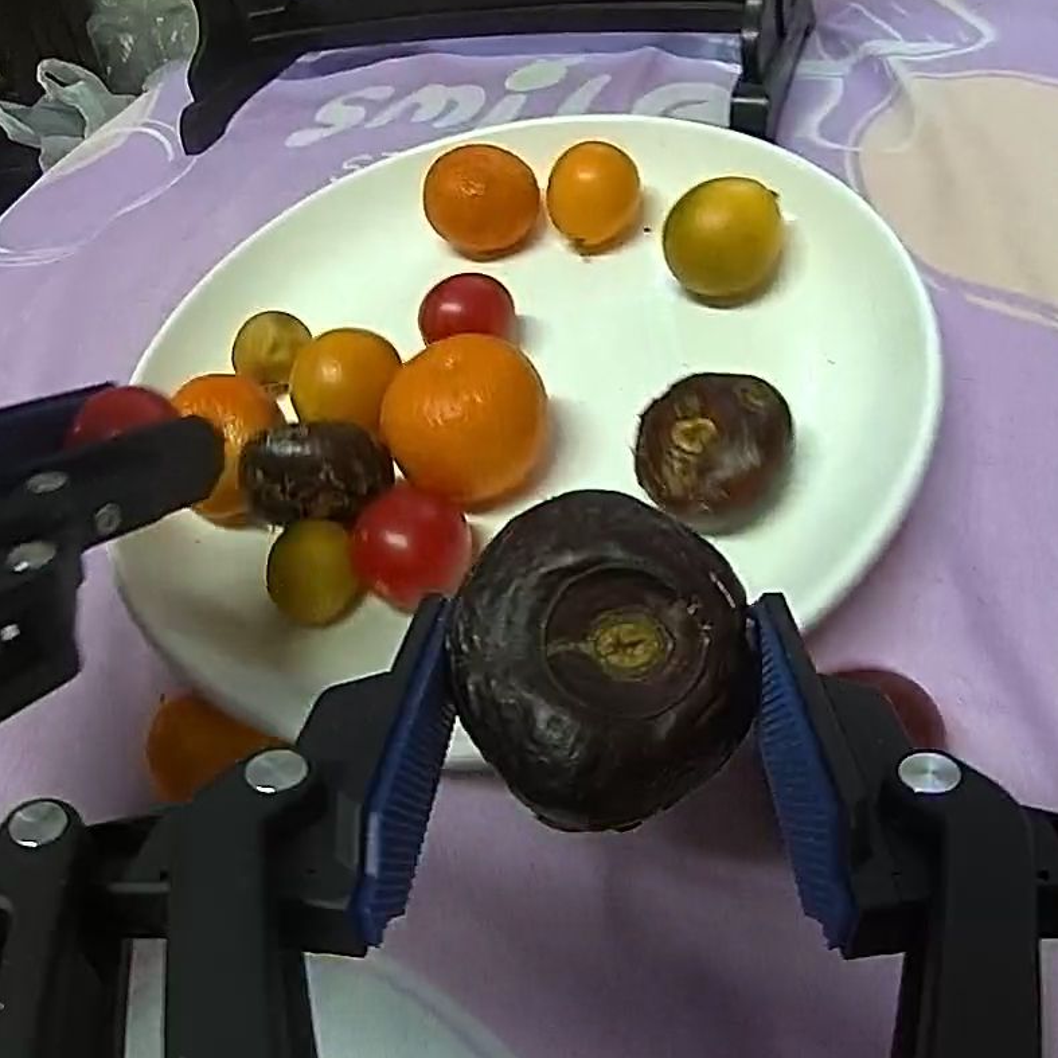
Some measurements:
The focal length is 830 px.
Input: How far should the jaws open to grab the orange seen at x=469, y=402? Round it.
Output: 4 cm.
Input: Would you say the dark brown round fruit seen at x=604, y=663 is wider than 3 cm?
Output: Yes.
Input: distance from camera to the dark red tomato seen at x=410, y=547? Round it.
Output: 19 cm.
